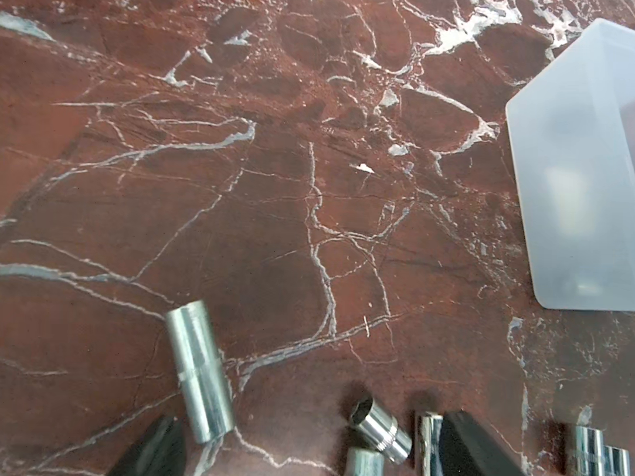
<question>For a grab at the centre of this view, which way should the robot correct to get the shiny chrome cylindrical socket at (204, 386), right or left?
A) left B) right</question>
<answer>A</answer>
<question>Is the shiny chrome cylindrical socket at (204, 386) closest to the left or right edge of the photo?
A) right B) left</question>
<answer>B</answer>
